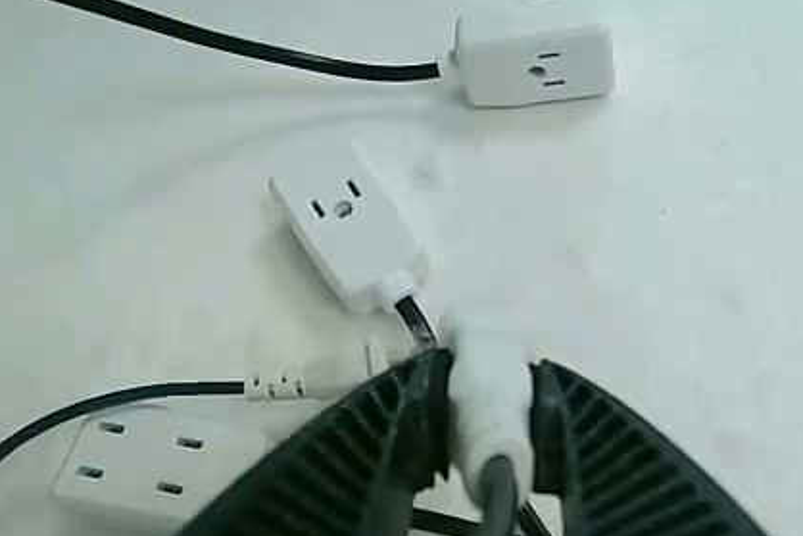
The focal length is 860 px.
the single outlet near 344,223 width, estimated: 29 millimetres
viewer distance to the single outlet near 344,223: 250 millimetres
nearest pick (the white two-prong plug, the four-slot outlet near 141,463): the white two-prong plug
